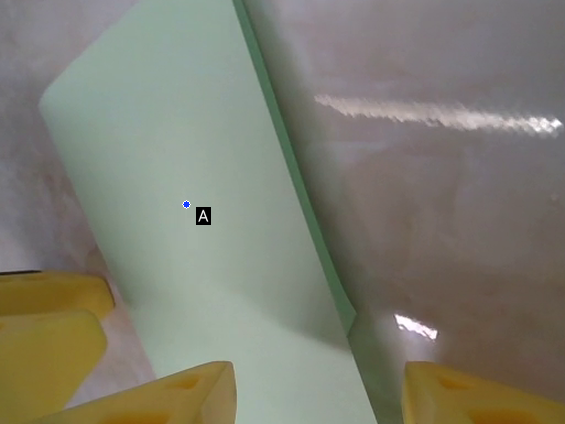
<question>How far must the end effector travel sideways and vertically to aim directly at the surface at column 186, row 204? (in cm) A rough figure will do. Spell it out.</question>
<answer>Left by four centimetres; up by two centimetres.</answer>
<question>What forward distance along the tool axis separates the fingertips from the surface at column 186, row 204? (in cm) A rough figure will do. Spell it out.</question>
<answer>Five centimetres.</answer>
